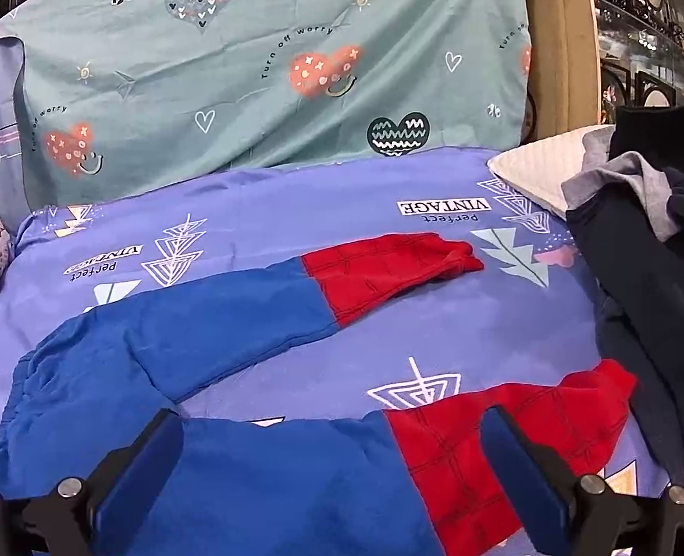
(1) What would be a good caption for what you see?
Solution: Two-tone pants spread on a patterned bed
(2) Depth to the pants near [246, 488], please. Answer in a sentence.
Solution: From the lens, the pants near [246, 488] is about 8.2 inches away.
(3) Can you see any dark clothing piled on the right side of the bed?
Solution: Yes, dark clothing is piled on the right side.
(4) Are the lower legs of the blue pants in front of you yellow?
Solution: No, the lower legs of the blue pants are red with dark lines.
